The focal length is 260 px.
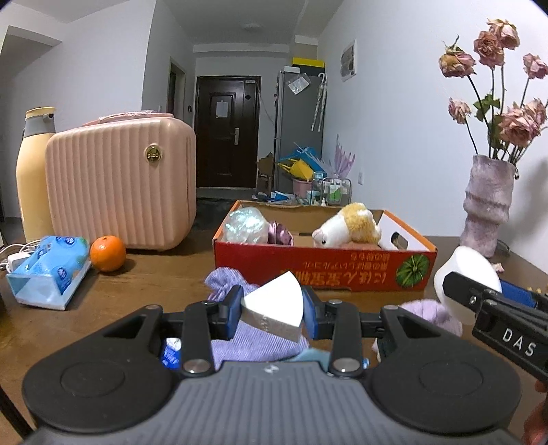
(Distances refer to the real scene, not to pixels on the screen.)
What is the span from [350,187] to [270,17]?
2689 millimetres

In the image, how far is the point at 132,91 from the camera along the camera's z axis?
2.087m

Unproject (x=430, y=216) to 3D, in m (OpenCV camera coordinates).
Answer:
(0.717, -0.056, 1.012)

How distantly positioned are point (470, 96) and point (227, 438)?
3.707 ft

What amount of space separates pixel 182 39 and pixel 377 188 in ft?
11.740

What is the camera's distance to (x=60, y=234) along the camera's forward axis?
38.5 centimetres

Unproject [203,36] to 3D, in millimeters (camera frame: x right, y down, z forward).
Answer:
(-1136, -3169, 3242)

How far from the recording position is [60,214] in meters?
0.372

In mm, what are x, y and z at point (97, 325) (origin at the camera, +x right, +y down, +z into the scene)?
(-211, 116, 239)

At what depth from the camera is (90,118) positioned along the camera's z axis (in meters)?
2.100

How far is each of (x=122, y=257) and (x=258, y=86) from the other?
15.245ft

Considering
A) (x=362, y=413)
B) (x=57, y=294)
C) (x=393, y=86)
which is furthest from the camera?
(x=393, y=86)

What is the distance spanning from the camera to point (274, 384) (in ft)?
0.174

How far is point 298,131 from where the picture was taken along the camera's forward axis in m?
2.850

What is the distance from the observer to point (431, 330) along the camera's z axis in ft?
0.243

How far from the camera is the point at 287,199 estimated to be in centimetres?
287.1

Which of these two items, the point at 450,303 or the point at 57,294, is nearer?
the point at 450,303

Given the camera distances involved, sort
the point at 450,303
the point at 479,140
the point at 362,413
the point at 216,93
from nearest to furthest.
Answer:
the point at 362,413 → the point at 450,303 → the point at 479,140 → the point at 216,93

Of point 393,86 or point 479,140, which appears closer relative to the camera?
point 479,140

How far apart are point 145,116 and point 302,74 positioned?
9.087 ft

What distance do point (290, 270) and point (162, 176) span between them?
0.248 metres

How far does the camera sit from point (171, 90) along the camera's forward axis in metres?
3.226

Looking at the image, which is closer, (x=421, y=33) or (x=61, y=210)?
(x=61, y=210)
